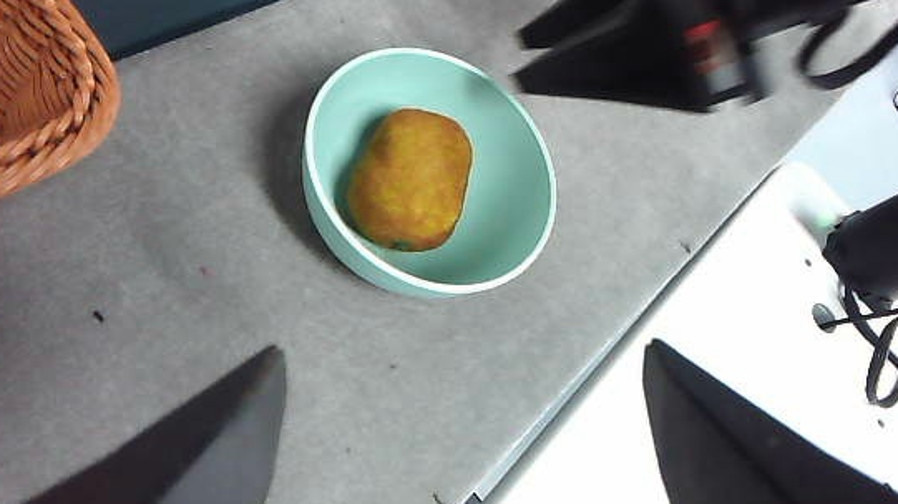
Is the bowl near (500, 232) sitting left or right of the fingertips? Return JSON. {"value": "right"}
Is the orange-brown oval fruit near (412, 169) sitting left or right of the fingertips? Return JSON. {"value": "left"}
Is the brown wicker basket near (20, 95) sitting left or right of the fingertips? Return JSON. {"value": "left"}
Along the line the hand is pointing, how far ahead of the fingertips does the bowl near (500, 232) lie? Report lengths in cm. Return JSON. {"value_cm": 22.2}
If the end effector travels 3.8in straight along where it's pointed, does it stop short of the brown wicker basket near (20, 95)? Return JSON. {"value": true}
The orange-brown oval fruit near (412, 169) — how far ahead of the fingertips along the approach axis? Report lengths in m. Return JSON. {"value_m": 0.212}
